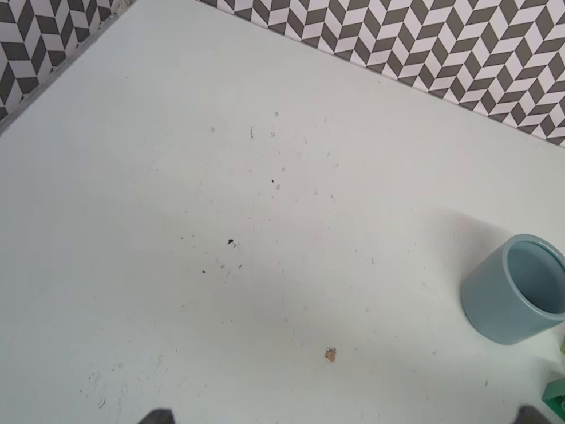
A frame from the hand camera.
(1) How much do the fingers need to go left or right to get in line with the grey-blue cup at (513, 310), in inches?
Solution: 6.2in to the right
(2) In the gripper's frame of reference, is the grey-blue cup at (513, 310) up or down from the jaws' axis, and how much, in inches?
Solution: 5.3in down
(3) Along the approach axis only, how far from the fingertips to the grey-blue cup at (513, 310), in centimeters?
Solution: about 18.6cm
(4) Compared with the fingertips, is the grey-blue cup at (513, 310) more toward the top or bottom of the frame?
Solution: top
